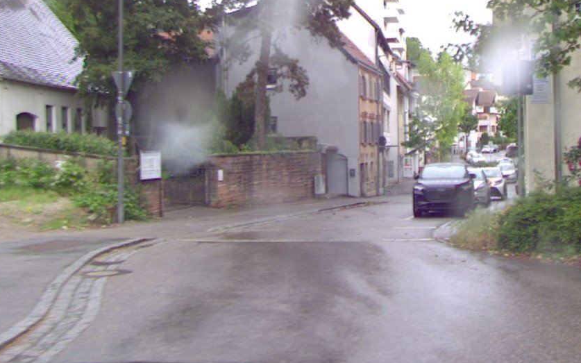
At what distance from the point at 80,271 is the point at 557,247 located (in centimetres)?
697

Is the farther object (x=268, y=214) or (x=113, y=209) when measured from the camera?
(x=268, y=214)

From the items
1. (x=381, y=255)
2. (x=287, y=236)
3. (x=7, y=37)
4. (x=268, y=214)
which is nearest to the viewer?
(x=381, y=255)

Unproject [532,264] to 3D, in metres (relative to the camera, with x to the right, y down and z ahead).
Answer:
(3.30, 1.09, 9.16)

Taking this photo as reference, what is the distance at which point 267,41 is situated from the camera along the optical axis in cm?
2996

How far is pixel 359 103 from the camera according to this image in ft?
120

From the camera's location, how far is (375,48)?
42.7 meters

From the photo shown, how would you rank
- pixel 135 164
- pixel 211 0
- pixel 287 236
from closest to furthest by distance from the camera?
pixel 287 236, pixel 135 164, pixel 211 0

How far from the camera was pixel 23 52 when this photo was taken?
33.0 meters

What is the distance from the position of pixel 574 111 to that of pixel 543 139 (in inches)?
40.8

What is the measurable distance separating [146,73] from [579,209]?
26463 mm

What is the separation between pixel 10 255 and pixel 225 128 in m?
16.3

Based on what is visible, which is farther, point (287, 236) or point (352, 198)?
point (352, 198)

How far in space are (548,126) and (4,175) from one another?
1501 cm

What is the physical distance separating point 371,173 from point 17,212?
24.5 meters

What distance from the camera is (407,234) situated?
1392 centimetres

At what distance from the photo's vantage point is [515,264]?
30.5ft

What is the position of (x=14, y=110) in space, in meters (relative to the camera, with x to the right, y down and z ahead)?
(-11.49, -2.93, 30.17)

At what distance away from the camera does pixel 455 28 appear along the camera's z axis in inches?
483

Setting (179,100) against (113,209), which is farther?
(179,100)

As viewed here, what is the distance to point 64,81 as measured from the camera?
34288mm

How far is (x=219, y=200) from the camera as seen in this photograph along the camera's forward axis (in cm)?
2506

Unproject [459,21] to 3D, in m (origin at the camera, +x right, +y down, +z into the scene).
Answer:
(3.10, -2.82, 12.30)
